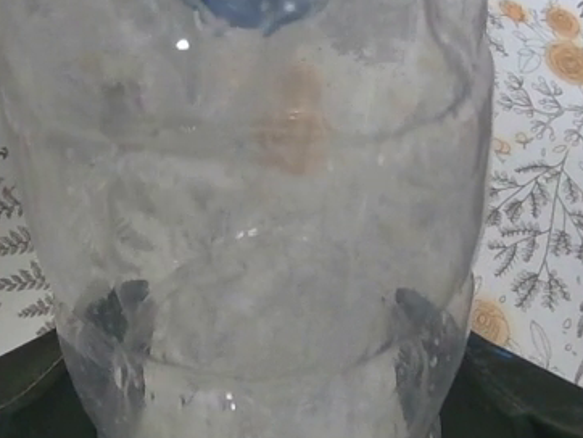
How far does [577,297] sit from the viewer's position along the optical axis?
1.124 feet

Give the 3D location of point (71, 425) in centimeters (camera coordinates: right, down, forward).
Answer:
(-3.5, 3.3, 9.9)

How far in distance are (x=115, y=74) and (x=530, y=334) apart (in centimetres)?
24.0

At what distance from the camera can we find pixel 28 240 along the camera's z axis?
29.0 cm

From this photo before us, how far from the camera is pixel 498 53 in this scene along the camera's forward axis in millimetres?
427

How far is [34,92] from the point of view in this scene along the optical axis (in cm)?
29.2

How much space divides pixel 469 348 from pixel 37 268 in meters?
0.230

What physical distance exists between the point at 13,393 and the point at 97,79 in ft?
0.719

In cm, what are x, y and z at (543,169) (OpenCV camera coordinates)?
(15.2, -3.0, 38.3)

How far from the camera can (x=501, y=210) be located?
0.360m

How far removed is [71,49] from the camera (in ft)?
0.938

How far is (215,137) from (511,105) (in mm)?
220

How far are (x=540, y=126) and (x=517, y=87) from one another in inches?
1.24

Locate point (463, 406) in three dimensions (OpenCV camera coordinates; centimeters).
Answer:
(2.6, 2.9, 9.7)

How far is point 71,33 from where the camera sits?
28.7 centimetres

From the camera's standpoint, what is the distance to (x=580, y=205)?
37.6cm

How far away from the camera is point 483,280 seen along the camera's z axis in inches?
13.16
